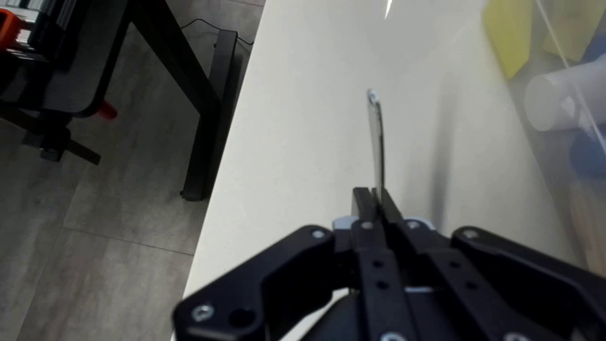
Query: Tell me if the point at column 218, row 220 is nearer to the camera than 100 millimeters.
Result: no
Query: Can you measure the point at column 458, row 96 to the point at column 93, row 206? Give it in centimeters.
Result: Close to 116.8 centimeters.
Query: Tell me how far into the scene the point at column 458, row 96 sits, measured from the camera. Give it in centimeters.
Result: Close to 25.7 centimeters.
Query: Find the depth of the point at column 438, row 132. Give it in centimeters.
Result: Looks like 25.0 centimeters.
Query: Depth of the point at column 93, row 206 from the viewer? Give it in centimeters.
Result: Depth: 110.3 centimeters.
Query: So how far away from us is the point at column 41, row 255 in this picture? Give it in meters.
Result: The depth is 1.070 meters.
